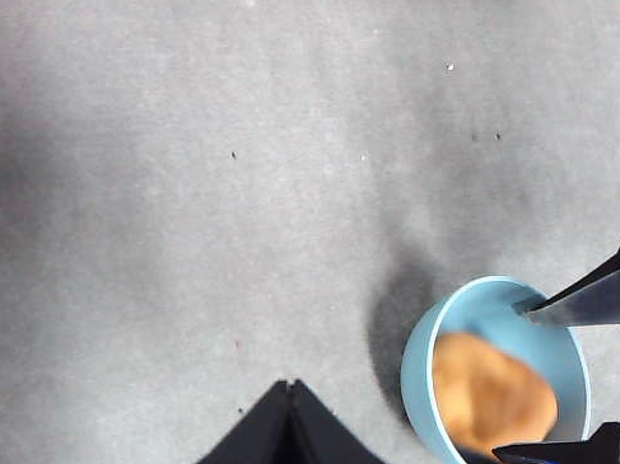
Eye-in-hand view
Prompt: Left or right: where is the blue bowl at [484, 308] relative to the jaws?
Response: right

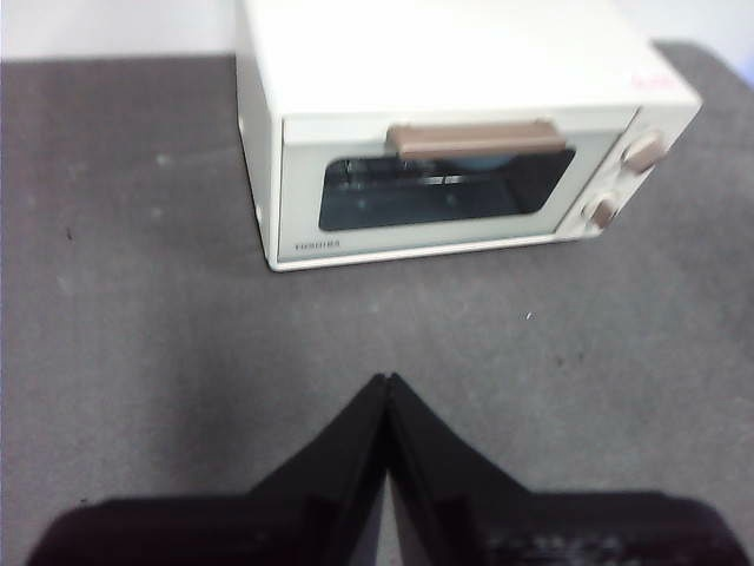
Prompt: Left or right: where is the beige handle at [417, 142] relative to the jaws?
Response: right

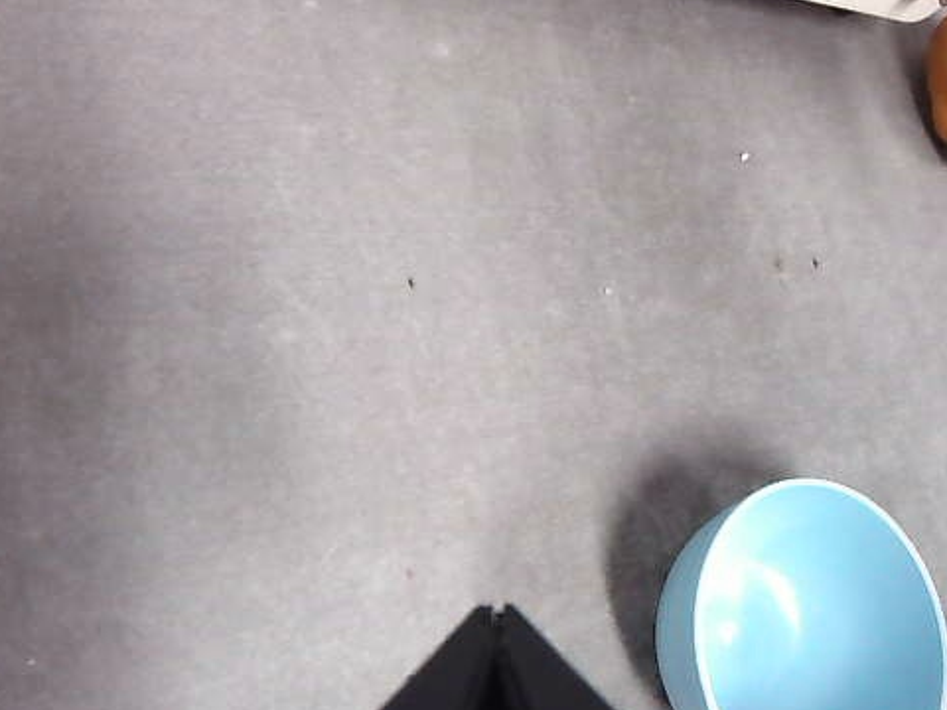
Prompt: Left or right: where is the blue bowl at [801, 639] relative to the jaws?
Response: right

